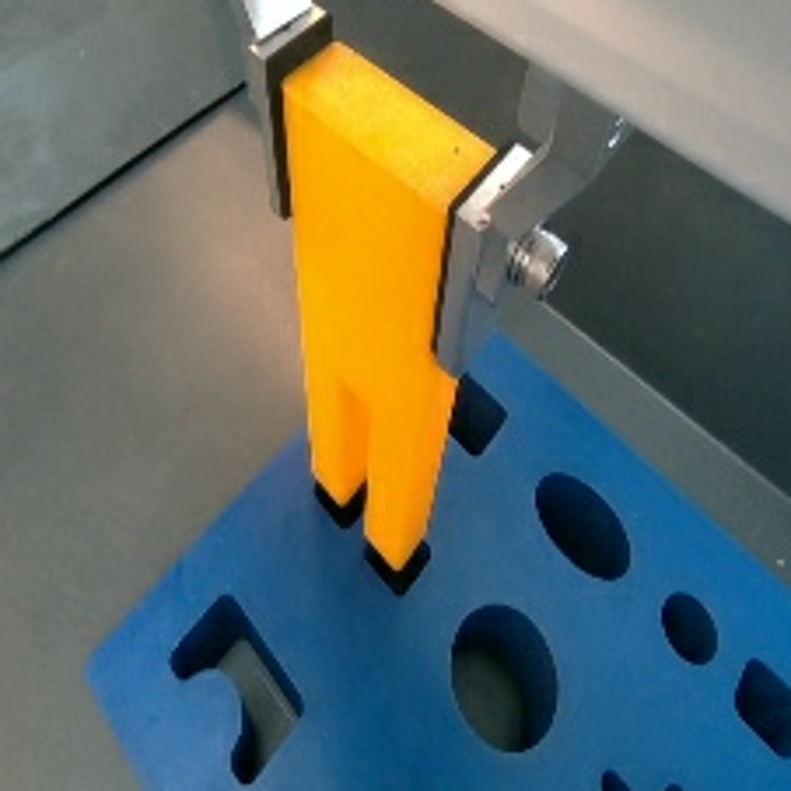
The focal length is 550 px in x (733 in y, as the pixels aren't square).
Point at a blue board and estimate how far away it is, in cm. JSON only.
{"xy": [656, 670], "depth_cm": 21.6}
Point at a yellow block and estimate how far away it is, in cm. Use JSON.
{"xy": [376, 169], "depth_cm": 11.8}
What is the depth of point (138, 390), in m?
0.331
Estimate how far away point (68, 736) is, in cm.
24.5
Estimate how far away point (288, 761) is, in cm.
19.9
